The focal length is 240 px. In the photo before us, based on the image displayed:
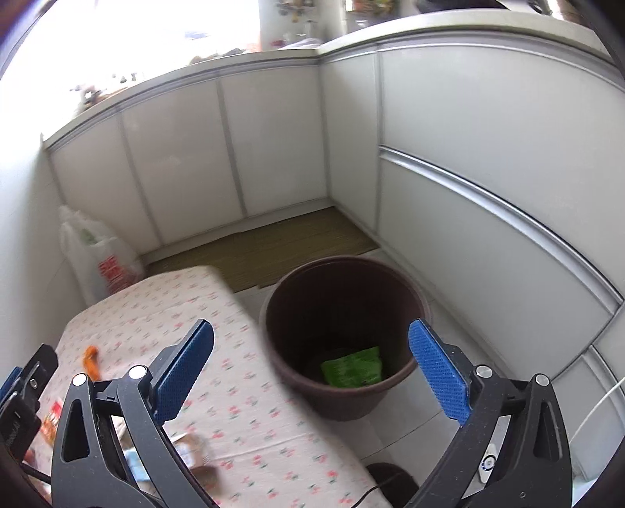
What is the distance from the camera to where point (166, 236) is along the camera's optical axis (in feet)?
2.975

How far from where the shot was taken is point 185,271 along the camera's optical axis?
497 millimetres

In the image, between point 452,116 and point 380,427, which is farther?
point 380,427

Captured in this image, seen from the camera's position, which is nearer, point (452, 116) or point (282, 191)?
point (452, 116)

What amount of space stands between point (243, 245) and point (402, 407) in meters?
0.846

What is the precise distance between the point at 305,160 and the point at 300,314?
739 mm

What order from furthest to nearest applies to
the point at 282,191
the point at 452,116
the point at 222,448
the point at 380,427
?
the point at 282,191 > the point at 380,427 > the point at 452,116 > the point at 222,448

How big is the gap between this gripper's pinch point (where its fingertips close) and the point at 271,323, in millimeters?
244

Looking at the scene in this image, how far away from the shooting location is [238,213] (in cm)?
99.9

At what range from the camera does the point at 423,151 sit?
49.2cm

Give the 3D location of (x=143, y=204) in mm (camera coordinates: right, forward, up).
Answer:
(-684, 781, 207)

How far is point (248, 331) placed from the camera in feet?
1.194

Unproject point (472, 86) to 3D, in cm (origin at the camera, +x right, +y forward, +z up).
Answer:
(29.6, 29.0, 31.5)

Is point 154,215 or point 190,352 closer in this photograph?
point 190,352

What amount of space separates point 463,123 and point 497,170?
116 millimetres

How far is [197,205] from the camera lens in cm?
89.7

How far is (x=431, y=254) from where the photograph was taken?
1.923 ft

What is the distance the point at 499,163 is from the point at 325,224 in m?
0.816

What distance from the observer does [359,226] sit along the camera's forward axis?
1.032 meters

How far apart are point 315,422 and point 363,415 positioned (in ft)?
0.824

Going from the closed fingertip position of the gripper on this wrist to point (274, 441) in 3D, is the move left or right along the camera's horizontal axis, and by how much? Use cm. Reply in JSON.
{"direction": "left", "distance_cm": 4.7}

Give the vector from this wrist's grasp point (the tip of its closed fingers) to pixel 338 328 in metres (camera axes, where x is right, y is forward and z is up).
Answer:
(0.057, 0.398, -0.127)

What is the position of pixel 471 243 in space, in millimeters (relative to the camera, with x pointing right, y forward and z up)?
(345, 442, 26)

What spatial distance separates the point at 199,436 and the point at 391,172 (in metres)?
0.731

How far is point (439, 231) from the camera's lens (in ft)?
1.746

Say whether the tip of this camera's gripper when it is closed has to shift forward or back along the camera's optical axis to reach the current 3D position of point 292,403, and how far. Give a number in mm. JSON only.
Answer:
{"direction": "forward", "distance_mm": 141}

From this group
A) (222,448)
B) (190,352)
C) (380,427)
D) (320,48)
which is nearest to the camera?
(190,352)
